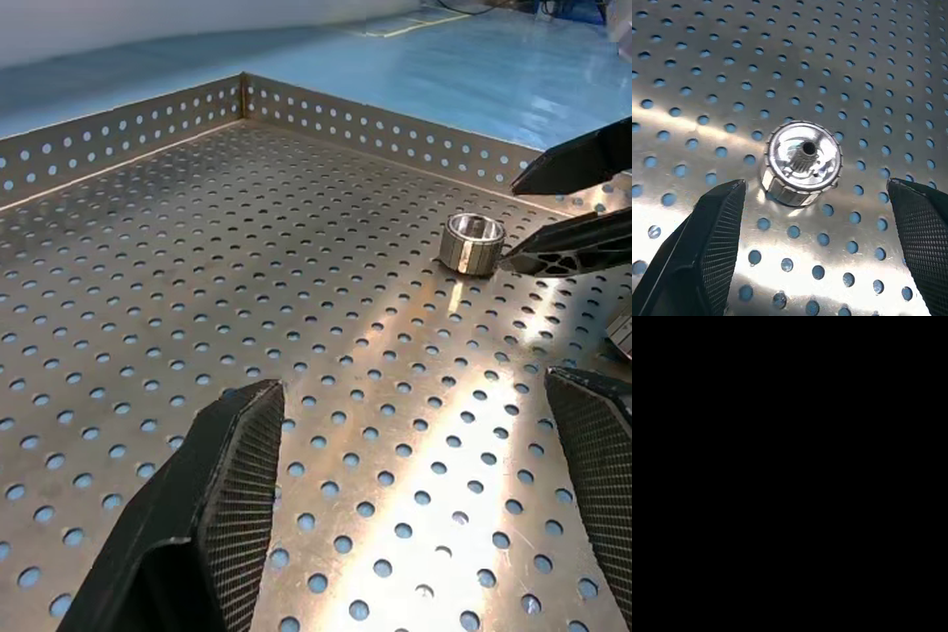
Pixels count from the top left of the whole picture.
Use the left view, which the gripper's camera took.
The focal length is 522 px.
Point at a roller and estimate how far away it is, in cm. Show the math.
Pixel: (471, 244)
Edge pixels: (461, 274), (481, 215)
Size in the image = √((481 − 461)² + (274 − 215)²) = 62 px
True size ≈ 3.6 cm
Depth = focal length × true size / size in the image = 522 × 3.6 / 62 = 30.3 cm
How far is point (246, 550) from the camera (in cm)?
7.7
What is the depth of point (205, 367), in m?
0.226
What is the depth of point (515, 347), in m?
0.253
